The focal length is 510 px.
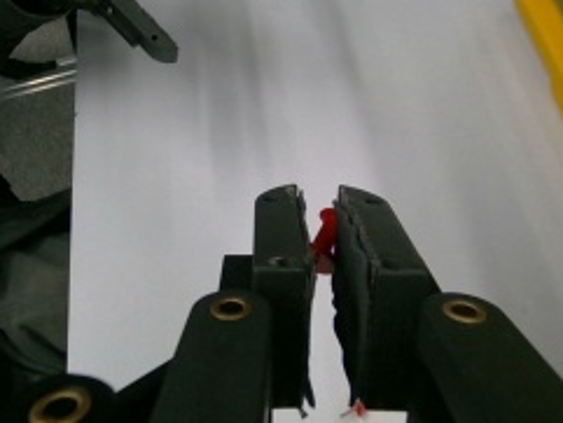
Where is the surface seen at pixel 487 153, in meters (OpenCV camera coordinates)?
(0.122, -0.035, 0.304)

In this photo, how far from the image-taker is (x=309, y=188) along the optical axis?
0.32m

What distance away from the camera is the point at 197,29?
391mm

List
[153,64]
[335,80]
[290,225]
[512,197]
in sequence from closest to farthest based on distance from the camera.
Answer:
[290,225] → [512,197] → [335,80] → [153,64]

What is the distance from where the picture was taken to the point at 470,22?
1.131ft

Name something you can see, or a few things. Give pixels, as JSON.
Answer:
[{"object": "small red push pin", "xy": [325, 237]}]

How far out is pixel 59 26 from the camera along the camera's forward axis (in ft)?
4.52

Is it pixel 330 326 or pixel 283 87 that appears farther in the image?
pixel 283 87

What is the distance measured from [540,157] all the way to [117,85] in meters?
0.30

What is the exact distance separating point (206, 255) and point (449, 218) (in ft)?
0.47

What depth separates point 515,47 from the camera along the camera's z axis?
1.080ft

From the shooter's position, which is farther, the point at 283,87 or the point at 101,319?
the point at 283,87

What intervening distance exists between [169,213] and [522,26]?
263 millimetres

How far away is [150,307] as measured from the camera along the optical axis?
1.002ft

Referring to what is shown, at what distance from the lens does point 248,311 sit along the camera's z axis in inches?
2.73

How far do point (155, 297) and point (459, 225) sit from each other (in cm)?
18.2

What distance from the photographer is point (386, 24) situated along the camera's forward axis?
35.8 cm

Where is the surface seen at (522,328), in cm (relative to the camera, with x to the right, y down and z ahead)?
(12.1, 5.9, 26.2)
